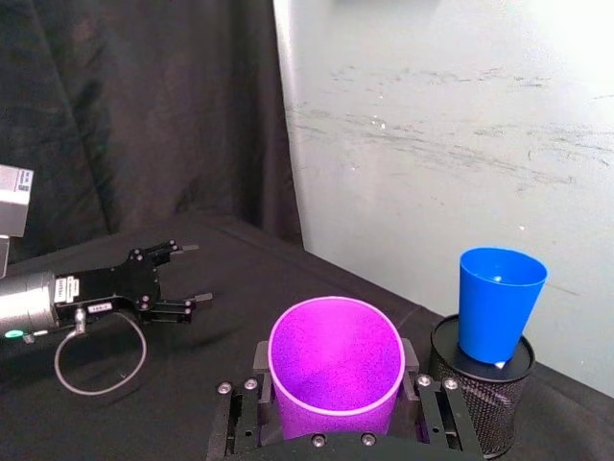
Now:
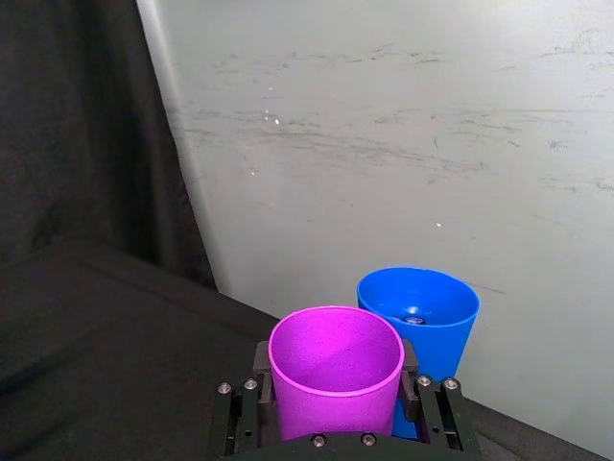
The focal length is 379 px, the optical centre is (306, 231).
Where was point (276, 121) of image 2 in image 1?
[383, 125]
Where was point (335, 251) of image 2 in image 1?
[420, 243]
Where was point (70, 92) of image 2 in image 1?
[218, 91]
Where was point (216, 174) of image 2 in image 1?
[319, 166]
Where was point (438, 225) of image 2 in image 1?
[522, 227]
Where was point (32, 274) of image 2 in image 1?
[180, 231]
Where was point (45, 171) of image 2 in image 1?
[192, 152]
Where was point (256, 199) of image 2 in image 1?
[353, 191]
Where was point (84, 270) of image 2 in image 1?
[219, 233]
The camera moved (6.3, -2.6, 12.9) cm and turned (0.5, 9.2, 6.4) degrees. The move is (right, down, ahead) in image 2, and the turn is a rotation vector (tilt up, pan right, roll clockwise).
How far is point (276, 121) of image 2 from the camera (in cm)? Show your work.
In image 1: (383, 125)
Lens distortion: small
Corrected for the turn = (383, 125) rotated by (-0.5, -9.2, -6.4) degrees = (309, 126)
Parallax in x = 309 − 276 = 33 px
Pixels from centre = 309 − 306 = 3 px
Depth = (focal length × move right − pixels from centre × move ahead) / parallax = (379 × 6.3 − 3 × 12.9) / 33 = (2387.7 − 38.7) / 33 = 2349 / 33 = 71.2 cm
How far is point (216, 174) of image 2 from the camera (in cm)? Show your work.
In image 1: (319, 166)
Lens distortion: small
Corrected for the turn = (319, 166) rotated by (-0.5, -9.2, -6.4) degrees = (251, 171)
Parallax in x = 251 − 216 = 35 px
Pixels from centre = 251 − 306 = -55 px
Depth = (focal length × move right − pixels from centre × move ahead) / parallax = (379 × 6.3 − (-55) × 12.9) / 35 = (2387.7 − (-709.5)) / 35 = 3097.2 / 35 = 88.5 cm
